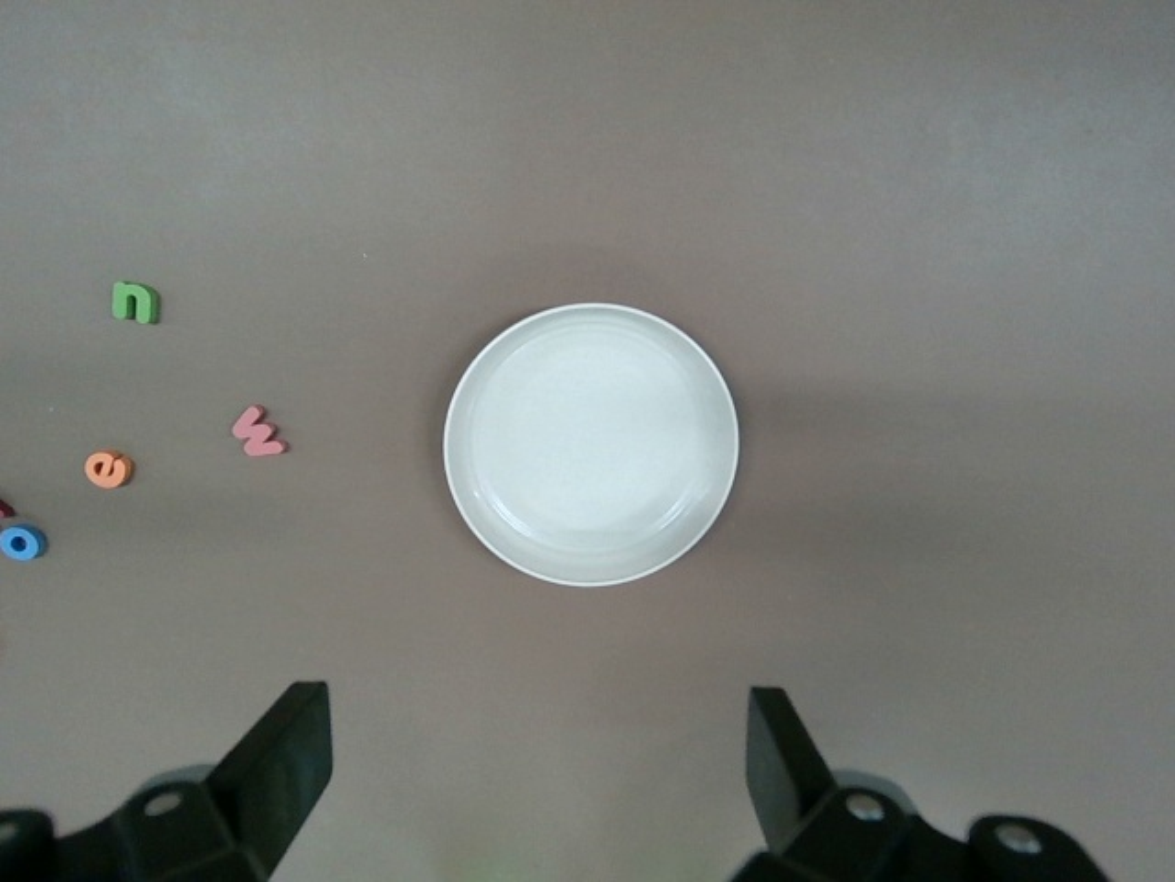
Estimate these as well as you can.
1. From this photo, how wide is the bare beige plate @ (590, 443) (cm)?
19.9 cm or so.
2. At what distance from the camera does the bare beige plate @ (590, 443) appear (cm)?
Around 49.7 cm.
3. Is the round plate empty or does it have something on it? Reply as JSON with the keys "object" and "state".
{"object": "plate", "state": "empty"}
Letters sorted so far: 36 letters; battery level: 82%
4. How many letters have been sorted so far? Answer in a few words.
36 letters
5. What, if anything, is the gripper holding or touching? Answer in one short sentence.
The gripper isn't holding or touching anything.
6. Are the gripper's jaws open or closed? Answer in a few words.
They are open.
